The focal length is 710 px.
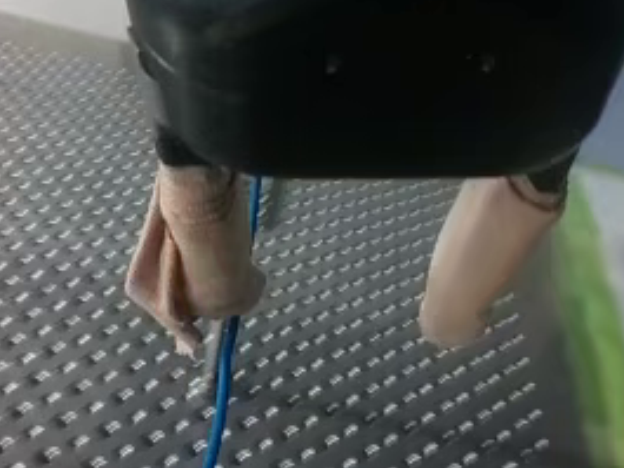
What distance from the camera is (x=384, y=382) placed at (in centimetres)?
38.7

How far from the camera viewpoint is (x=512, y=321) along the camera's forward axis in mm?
455

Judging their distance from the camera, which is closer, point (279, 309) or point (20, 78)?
point (279, 309)

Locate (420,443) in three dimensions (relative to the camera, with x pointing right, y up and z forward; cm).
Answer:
(5.5, -10.6, 36.0)

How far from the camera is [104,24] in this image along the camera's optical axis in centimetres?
78.9

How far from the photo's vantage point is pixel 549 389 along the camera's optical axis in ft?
1.357

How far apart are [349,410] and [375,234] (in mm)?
164

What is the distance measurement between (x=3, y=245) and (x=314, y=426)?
207 mm

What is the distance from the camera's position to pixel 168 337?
14.91 inches

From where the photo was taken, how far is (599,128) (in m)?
0.729

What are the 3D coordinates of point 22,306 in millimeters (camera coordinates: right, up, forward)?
(-152, -38, 375)

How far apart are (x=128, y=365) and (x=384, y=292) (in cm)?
16.9

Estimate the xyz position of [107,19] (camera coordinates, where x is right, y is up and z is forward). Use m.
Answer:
(-0.230, 0.241, 0.806)

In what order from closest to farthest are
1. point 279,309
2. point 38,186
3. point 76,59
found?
point 279,309 → point 38,186 → point 76,59

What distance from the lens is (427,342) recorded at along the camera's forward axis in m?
0.420

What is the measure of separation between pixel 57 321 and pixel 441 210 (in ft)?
0.973

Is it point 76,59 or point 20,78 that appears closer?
point 20,78

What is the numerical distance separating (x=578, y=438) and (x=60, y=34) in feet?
1.777

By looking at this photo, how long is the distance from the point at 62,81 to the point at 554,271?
41.3 cm

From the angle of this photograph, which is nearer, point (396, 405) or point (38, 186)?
point (396, 405)

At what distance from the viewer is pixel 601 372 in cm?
43.7

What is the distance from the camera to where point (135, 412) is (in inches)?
13.26

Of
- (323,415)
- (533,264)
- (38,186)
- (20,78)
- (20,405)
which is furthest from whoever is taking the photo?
(20,78)
